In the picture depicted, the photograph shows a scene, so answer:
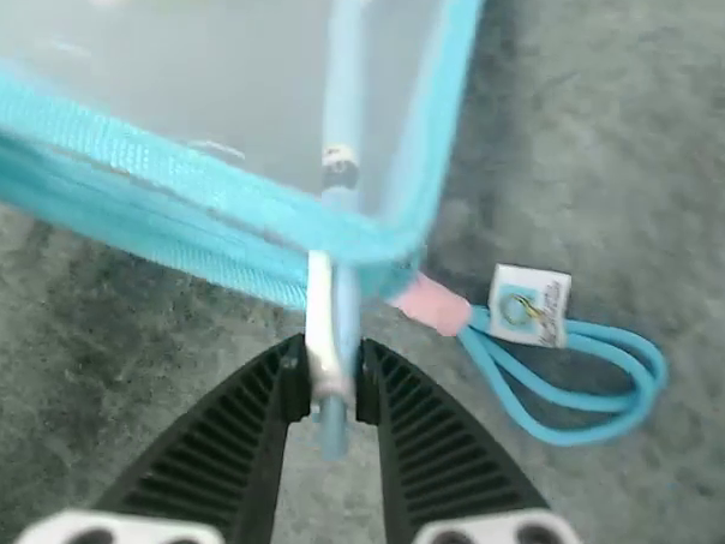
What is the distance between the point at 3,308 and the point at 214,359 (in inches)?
3.31

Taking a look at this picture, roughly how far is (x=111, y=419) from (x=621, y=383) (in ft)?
0.653

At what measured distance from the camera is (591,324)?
21.0 cm

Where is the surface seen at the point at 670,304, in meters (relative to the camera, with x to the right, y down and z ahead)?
(0.122, 0.013, 0.214)

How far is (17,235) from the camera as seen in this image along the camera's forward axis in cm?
21.4

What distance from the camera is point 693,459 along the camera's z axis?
211 mm

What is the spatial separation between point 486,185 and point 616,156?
0.054 metres

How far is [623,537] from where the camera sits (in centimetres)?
20.9

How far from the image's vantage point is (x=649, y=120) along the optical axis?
0.218m

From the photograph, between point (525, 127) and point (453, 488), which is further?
point (525, 127)

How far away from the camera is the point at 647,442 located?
0.694 feet

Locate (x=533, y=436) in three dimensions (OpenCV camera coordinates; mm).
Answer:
(67, 64, 211)

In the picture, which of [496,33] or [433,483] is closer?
[433,483]

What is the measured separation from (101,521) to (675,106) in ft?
0.787

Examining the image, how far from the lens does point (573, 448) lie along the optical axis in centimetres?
21.1

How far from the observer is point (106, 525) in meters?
0.071
